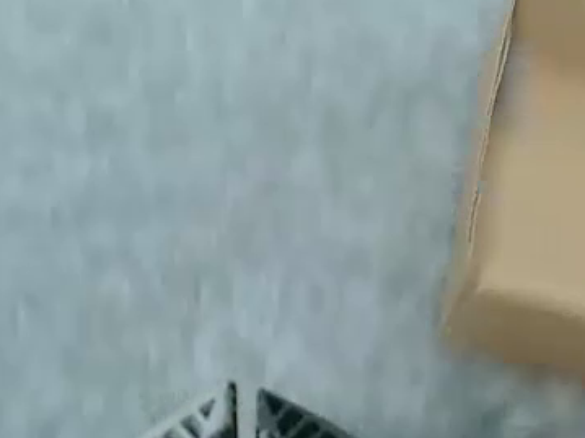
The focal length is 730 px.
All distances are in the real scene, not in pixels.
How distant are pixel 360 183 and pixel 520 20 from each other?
0.093 m

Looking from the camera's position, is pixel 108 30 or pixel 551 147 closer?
pixel 551 147

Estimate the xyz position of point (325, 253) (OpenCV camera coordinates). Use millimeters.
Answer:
(10, 11, 233)

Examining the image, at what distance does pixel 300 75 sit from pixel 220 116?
3.9 cm

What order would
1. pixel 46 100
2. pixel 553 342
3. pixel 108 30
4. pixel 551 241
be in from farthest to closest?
pixel 108 30 > pixel 46 100 > pixel 551 241 > pixel 553 342

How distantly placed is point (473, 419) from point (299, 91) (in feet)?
0.464

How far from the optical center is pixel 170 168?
25.1 centimetres

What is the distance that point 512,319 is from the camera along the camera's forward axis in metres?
0.188

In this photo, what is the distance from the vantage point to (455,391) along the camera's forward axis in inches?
8.02

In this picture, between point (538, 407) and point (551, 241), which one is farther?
point (551, 241)

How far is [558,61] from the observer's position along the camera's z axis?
0.961 ft

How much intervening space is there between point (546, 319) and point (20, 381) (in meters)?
0.139

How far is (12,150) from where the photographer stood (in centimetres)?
25.0

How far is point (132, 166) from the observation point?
250mm

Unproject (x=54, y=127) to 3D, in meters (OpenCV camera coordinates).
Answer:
(-0.081, -0.031, 0.259)

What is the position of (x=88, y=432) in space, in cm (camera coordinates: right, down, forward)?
(-5.3, 5.5, 18.8)

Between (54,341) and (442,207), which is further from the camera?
(442,207)

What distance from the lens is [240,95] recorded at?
278 mm

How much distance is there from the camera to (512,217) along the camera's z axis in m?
0.247

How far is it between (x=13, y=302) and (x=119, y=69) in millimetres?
107

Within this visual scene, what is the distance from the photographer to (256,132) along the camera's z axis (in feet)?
0.873

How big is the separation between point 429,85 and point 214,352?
0.147 meters

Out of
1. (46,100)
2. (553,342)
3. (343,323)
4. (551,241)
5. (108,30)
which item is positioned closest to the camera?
(553,342)
